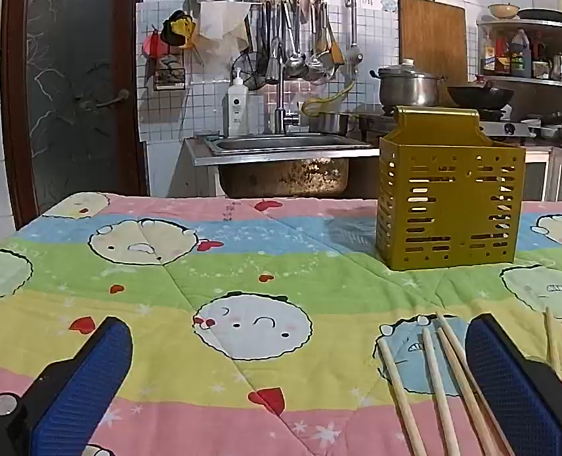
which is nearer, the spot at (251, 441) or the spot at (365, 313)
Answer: The spot at (251, 441).
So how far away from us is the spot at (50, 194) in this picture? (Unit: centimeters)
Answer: 157 cm.
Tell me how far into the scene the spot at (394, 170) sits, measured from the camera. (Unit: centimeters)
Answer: 38 cm.
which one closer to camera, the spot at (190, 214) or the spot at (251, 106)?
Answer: The spot at (190, 214).
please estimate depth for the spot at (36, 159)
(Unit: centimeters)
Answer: 151 cm.
